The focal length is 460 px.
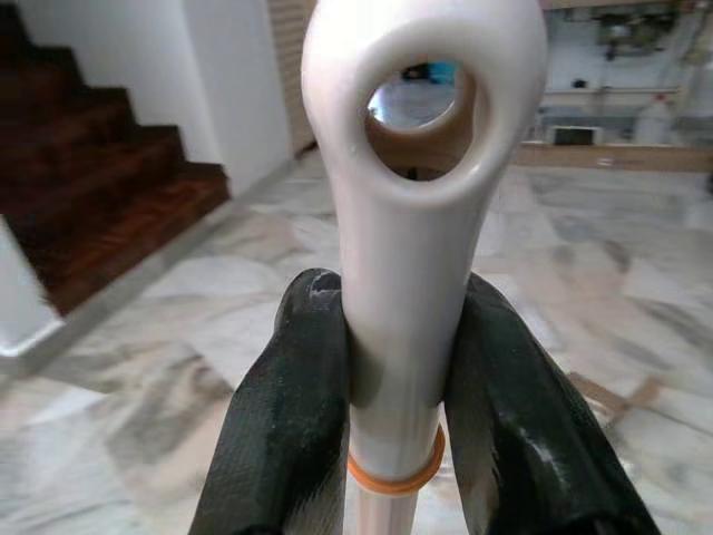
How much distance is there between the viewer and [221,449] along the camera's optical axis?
6.5cm

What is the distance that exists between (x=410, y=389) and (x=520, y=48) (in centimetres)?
5.8

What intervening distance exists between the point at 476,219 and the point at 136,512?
108.6 centimetres

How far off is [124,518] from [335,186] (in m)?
1.087

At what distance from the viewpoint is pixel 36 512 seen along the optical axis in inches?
36.93

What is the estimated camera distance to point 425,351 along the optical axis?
7.6cm

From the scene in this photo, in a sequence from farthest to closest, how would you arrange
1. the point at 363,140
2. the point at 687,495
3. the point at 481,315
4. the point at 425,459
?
the point at 687,495, the point at 425,459, the point at 481,315, the point at 363,140

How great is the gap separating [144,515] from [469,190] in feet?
3.546

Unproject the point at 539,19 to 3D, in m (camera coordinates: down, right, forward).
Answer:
(-0.035, 0.025, 0.065)

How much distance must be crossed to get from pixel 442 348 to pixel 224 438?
3.7cm

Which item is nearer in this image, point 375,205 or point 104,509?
point 375,205

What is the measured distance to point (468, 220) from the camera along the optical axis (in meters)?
0.071

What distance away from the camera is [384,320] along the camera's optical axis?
0.071 metres

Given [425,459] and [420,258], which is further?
[425,459]

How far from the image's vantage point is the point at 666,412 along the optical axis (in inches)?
39.23

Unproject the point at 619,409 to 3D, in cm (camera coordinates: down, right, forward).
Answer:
(30.5, 55.2, 97.2)

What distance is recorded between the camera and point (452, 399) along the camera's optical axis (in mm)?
82

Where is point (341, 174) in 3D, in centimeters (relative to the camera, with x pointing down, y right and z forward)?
(-1.2, -0.3, 6.1)

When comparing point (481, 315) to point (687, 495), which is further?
point (687, 495)

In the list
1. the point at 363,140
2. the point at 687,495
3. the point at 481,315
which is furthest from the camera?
the point at 687,495

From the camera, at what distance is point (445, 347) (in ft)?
0.251

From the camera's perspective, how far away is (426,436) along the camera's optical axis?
0.318ft
